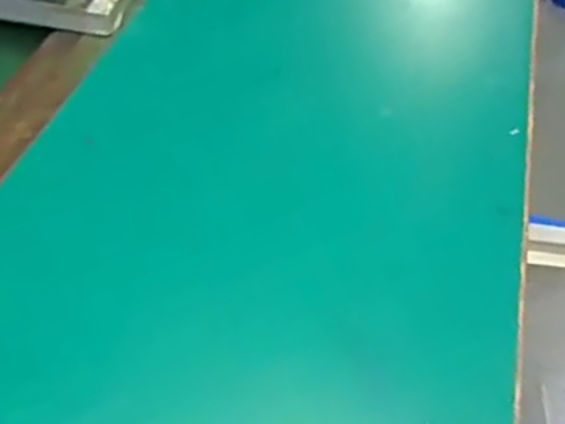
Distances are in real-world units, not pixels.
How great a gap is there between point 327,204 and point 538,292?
390mm

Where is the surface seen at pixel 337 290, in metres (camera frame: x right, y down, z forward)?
(0.041, 0.058, 0.607)

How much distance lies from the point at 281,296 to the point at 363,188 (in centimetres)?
10.2

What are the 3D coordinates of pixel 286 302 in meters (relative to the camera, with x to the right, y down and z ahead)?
(0.003, 0.067, 0.606)

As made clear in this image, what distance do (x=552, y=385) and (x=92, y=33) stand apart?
57.7 centimetres

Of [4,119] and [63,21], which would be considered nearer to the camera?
[4,119]

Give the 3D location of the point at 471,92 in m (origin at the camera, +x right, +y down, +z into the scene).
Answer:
(0.146, -0.092, 0.617)

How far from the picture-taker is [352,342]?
0.60 meters

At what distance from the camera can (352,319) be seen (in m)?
0.60

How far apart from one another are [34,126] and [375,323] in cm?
27.6

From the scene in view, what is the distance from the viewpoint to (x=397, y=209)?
1.993 feet

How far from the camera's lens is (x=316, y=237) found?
615 mm

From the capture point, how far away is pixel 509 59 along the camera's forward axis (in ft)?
2.04

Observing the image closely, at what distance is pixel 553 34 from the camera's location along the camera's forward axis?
2.22 metres

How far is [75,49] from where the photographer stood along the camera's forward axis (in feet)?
1.94

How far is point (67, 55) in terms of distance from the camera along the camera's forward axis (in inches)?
23.00

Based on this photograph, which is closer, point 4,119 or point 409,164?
point 4,119

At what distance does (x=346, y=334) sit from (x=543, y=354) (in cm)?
34.9

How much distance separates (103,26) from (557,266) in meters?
0.59

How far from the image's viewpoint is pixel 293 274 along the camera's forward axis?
0.61 meters
